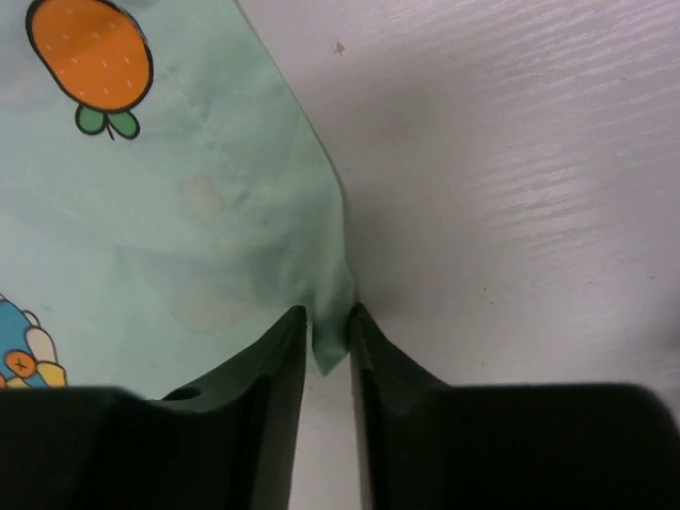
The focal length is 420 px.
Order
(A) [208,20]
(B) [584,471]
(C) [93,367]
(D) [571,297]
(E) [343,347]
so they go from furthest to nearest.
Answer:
(C) [93,367], (E) [343,347], (D) [571,297], (A) [208,20], (B) [584,471]

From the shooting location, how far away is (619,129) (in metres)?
0.107

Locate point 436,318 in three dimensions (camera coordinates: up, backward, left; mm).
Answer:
(-22, -146, -33)

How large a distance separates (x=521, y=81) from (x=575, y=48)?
13 mm

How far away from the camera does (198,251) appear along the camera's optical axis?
150 millimetres

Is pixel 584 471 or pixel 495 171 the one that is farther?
pixel 495 171

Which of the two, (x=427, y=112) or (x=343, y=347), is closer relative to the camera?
(x=427, y=112)

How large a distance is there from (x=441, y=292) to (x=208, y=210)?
0.082 meters

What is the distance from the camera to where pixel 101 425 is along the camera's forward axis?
3.2 cm

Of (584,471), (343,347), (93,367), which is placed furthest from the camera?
(93,367)

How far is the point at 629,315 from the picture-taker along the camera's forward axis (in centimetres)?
13.3

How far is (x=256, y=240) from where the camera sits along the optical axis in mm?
143

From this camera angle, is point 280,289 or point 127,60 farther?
point 280,289

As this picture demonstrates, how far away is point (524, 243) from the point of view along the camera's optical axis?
0.127m

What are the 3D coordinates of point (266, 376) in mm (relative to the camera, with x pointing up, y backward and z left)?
(-24, -84, 15)

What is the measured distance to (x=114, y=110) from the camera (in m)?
0.128

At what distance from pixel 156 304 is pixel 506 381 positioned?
0.452 feet

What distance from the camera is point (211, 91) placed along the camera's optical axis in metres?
0.120

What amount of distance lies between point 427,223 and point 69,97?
116 millimetres

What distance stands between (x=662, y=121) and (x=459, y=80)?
5.2cm

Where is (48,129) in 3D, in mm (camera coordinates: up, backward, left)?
(40, -135, 94)

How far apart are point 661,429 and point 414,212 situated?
10.0 centimetres

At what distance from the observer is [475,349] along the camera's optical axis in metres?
0.150
